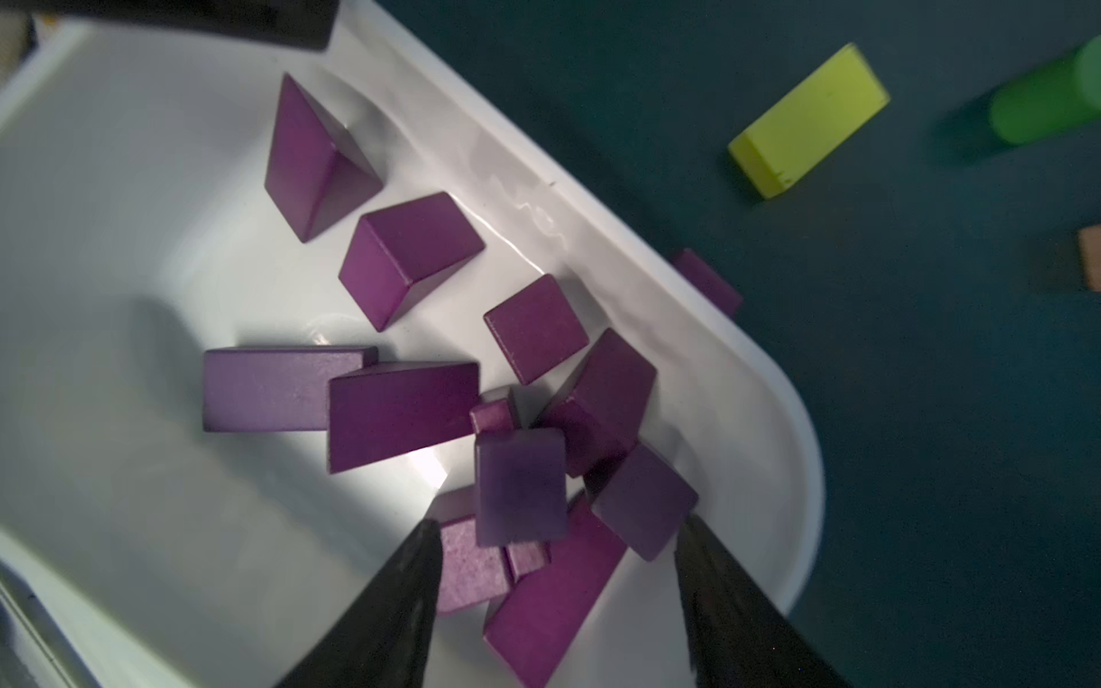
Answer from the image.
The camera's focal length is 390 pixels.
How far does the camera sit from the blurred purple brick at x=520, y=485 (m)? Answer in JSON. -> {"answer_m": 0.126}
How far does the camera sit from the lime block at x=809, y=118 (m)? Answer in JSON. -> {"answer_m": 0.166}
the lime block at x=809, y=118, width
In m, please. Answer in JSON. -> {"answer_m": 0.030}
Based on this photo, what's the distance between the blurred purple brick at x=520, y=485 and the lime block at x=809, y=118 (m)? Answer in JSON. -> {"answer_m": 0.183}
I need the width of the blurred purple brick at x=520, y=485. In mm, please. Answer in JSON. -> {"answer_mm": 30}
